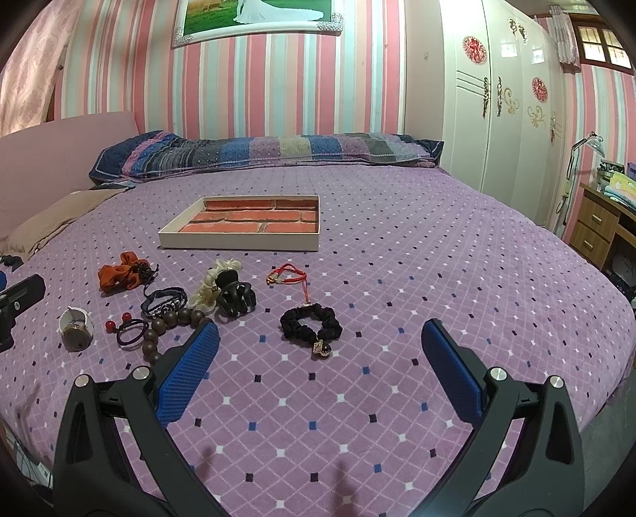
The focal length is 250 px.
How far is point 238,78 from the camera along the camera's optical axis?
4.827 ft

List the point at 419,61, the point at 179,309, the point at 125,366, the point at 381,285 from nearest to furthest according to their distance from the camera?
the point at 125,366, the point at 179,309, the point at 381,285, the point at 419,61

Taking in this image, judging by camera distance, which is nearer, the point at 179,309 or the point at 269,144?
the point at 179,309

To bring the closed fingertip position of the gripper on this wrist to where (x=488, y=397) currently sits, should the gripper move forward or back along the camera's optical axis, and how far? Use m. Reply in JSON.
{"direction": "back", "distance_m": 0.075}

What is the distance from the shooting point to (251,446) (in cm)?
15.5

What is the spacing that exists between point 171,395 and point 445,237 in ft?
1.85

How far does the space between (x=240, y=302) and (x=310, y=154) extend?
1120 millimetres

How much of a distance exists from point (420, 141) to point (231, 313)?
5.465 feet

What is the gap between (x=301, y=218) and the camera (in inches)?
23.06

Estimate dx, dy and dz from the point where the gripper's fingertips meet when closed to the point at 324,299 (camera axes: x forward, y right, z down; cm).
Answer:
(19.4, 0.8, 2.5)

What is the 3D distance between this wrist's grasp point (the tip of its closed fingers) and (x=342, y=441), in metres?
0.13

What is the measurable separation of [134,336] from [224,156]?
1159 millimetres

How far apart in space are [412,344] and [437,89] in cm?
162.8

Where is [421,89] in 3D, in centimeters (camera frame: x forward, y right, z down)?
(137.0, 75.4, -118.4)

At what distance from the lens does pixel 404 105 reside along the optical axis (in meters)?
1.68

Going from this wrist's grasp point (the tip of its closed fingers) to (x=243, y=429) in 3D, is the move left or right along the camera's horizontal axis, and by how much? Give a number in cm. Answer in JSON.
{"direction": "left", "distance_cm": 6.7}

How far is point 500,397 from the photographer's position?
0.163 ft

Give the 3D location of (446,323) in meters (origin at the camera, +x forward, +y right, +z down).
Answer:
(0.272, 0.163, 0.088)

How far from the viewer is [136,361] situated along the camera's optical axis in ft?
0.67

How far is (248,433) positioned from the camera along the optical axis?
0.541 feet

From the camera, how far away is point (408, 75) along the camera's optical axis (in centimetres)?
150.1

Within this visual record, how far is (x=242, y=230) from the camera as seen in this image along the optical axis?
1.706 feet

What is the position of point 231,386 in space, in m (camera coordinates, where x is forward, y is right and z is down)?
(0.202, -0.083, 0.129)

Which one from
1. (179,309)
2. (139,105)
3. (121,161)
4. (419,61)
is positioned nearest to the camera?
(179,309)

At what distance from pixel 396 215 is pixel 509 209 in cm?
56.0

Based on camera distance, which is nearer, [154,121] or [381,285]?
[381,285]

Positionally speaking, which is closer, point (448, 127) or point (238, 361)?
point (238, 361)
